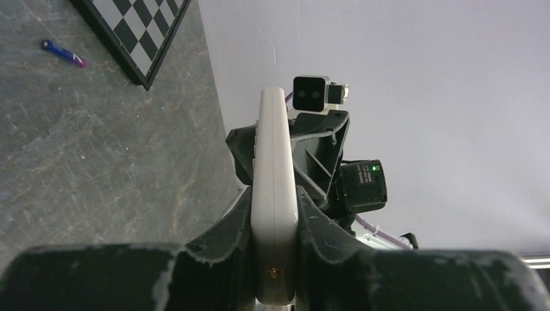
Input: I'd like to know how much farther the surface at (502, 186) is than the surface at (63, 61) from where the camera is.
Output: From the viewpoint, the surface at (502, 186) is farther than the surface at (63, 61) by approximately 43.7 cm.
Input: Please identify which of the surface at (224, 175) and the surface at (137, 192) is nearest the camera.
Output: Of the surface at (224, 175) and the surface at (137, 192), the camera is closer to the surface at (137, 192).
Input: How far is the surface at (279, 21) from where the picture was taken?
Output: Along the camera's viewing axis, the surface at (279, 21) is 71.3 cm out.
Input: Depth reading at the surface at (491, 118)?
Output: The surface at (491, 118) lies at roughly 69.8 cm from the camera.
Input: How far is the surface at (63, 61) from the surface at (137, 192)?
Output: The Euclidean distance from the surface at (63, 61) to the surface at (137, 192) measures 18.2 cm.
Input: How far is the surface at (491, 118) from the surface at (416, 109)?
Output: Measured point to point, the surface at (491, 118) and the surface at (416, 109) are 18.4 cm apart.
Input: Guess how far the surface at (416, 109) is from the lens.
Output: The surface at (416, 109) sits 72.0 cm from the camera.
